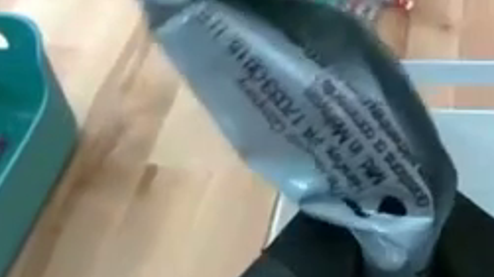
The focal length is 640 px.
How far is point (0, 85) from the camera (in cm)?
41.4
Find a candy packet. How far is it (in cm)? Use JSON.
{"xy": [296, 75], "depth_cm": 7.6}
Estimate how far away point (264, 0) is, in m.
0.07
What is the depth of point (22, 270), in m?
0.35
